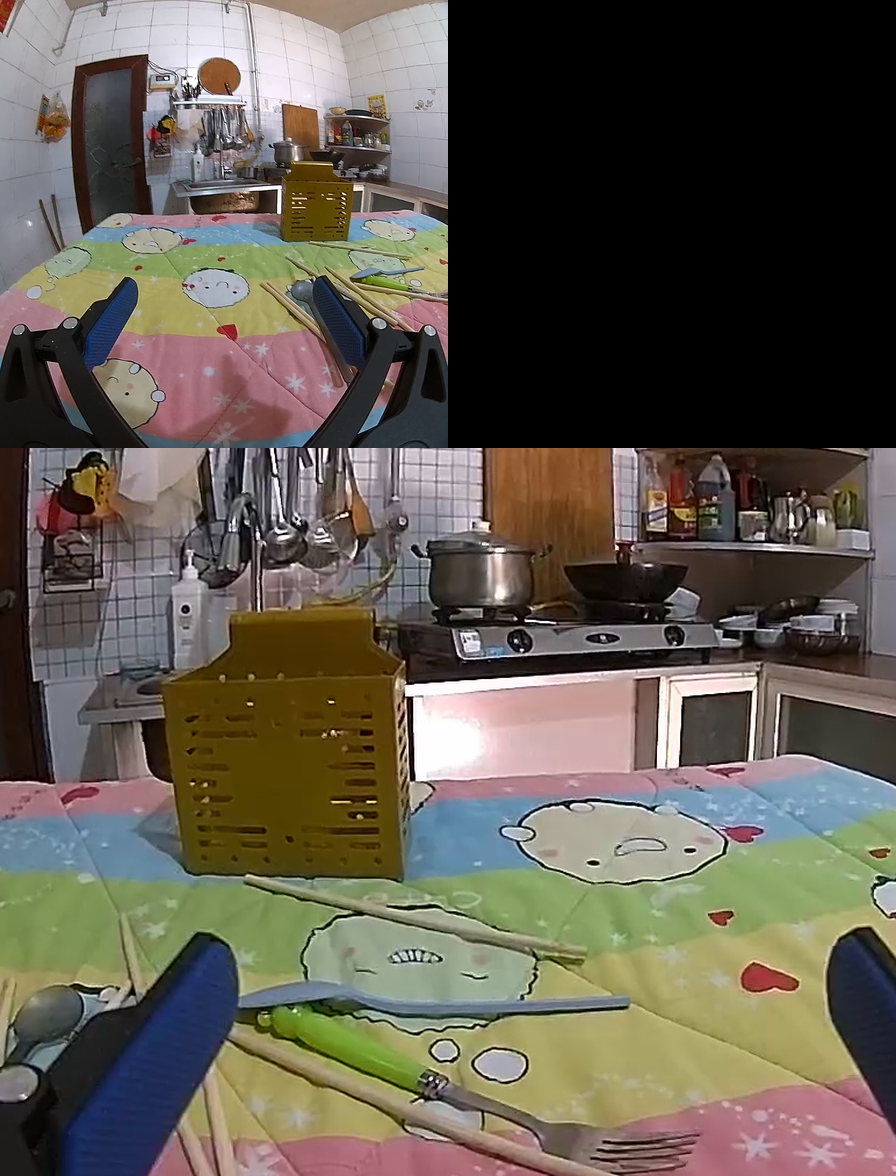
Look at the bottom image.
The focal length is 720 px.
[INFO] est. distance the grey metal spoon @ <46, 1019> to the pot @ <481, 578>: 137.4 cm
[INFO] est. distance the green-handled fork @ <374, 1055> to the blue spoon @ <433, 1006>: 4.4 cm
[INFO] est. distance pixel <393, 505> to pixel <103, 1083>: 179.8 cm
[INFO] est. distance pixel <49, 492> to pixel <828, 935>: 178.0 cm
[INFO] est. distance pixel <2, 1019> to pixel <413, 1161>: 20.8 cm
[INFO] farther one between the pot @ <481, 578> and the green-handled fork @ <374, 1055>: The pot
